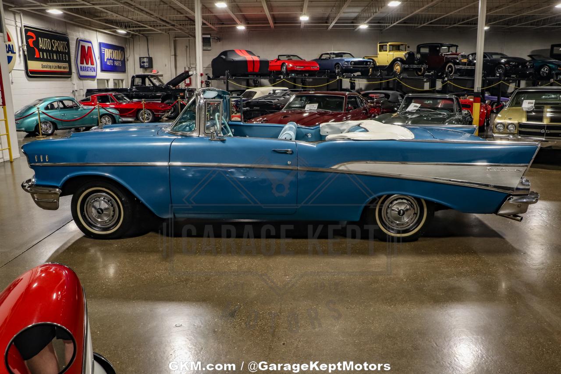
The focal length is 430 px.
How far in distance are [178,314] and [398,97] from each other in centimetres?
1548

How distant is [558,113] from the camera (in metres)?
8.42

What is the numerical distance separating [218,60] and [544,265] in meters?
16.6

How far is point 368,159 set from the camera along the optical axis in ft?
13.3

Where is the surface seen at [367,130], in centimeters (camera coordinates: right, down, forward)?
(94, -61, 464)

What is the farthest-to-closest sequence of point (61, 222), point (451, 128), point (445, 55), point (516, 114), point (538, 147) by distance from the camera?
point (445, 55) → point (516, 114) → point (451, 128) → point (61, 222) → point (538, 147)

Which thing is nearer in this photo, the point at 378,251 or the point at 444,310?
the point at 444,310

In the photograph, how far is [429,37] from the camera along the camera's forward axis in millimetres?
26984

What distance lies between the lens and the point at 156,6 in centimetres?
1936

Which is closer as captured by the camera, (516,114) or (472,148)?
(472,148)

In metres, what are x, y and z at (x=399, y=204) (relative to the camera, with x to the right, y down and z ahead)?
(1.17, 0.18, 4.25)

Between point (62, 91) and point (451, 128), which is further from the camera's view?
point (62, 91)

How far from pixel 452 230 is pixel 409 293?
5.72 feet

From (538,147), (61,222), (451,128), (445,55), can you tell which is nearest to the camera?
(538,147)

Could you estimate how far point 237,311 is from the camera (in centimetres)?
305

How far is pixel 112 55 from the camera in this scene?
25.1 meters

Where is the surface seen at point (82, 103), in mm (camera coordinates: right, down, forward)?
(-7350, -3086, 15969)

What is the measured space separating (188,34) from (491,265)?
85.6 ft

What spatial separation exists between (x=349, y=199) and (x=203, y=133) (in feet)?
5.22

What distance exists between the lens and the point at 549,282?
11.5ft

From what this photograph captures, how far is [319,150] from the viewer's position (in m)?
4.11

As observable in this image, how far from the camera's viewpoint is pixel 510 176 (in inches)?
156

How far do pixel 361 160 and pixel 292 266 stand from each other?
119cm
